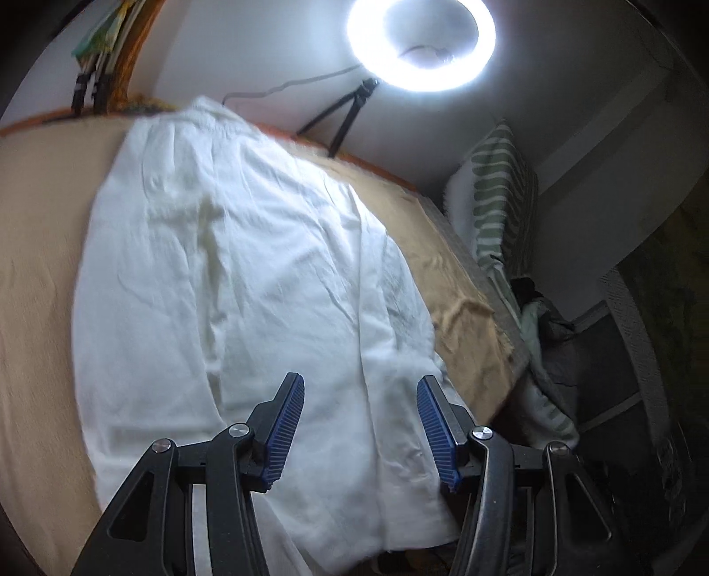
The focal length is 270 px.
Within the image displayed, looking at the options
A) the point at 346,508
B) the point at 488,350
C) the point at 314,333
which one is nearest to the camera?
the point at 346,508

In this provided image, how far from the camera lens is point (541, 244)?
1.250 metres

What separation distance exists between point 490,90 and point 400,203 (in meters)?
0.490

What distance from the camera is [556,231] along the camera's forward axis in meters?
1.181

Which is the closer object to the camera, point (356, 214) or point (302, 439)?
point (302, 439)

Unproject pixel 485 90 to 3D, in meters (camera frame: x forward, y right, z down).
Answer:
(0.523, 0.362, -0.611)

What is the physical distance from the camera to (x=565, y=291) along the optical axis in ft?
3.904

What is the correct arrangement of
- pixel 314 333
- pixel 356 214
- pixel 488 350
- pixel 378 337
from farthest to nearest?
pixel 488 350
pixel 356 214
pixel 378 337
pixel 314 333

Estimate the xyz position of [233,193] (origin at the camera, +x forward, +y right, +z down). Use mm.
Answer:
(258, -135, -123)

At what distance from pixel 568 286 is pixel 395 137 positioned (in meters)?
1.256

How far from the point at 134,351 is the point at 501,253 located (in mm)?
852

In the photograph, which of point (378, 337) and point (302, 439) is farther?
point (378, 337)

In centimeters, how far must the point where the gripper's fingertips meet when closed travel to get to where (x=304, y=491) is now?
9.1

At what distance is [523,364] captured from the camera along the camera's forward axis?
21.75 inches

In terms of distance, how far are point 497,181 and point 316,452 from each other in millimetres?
865

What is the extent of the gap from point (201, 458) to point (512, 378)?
54.2cm

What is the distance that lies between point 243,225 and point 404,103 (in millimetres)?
544

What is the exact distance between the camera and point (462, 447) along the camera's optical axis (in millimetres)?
67

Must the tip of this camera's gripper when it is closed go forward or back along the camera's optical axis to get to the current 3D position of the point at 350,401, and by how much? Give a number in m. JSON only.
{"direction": "forward", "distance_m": 0.080}

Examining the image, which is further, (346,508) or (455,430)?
(346,508)

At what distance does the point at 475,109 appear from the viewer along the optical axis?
58.5cm

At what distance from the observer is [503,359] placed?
0.457 metres

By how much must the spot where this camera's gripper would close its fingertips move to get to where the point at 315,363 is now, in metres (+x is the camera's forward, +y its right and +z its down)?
(0.082, -0.033, 0.011)

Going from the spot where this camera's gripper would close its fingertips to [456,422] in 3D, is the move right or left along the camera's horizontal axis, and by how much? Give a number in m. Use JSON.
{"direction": "right", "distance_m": 0.033}

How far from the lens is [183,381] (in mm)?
128

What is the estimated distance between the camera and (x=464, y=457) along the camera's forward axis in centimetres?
6.6

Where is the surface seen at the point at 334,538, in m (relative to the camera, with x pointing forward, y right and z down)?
(0.129, -0.015, 0.151)
